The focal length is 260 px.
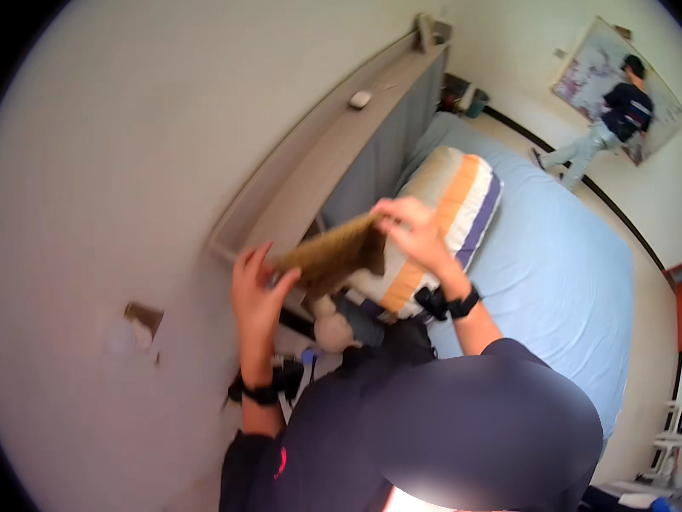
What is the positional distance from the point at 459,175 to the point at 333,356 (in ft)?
2.761

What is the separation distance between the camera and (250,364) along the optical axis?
0.995ft

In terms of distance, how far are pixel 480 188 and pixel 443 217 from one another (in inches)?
9.12

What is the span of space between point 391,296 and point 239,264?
56.3 centimetres

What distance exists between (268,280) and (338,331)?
1.722 ft

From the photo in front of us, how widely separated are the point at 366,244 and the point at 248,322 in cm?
20.1

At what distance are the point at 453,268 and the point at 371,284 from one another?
456 millimetres

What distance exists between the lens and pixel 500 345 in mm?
322

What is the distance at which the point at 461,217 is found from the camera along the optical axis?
90.1 cm

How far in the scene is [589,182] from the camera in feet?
4.859

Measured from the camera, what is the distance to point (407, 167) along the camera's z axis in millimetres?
1132

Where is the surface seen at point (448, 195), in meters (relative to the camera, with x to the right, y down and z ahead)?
(0.404, -0.236, 0.923)

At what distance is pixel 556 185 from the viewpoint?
4.024 feet

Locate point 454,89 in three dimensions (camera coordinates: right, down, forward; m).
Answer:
(0.733, -1.152, 1.391)

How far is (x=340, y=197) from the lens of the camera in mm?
623

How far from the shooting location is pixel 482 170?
36.75 inches

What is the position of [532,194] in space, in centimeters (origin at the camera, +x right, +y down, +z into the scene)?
(104.2, -36.3, 113.4)

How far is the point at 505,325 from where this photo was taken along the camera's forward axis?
0.889m
